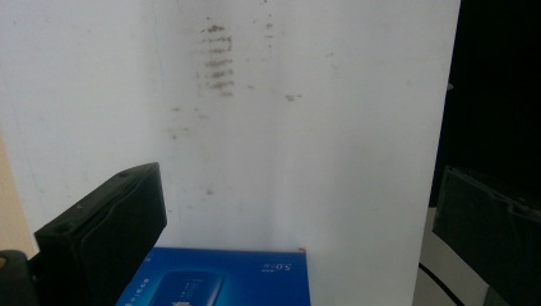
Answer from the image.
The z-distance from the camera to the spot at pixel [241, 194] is 32.8 centimeters.
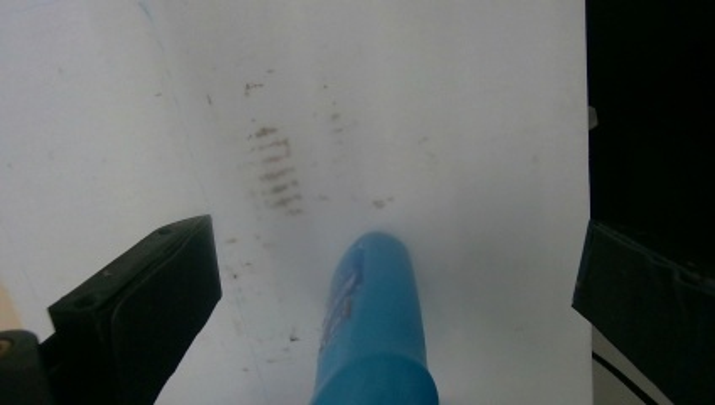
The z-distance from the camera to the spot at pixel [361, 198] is 28.9 centimeters.
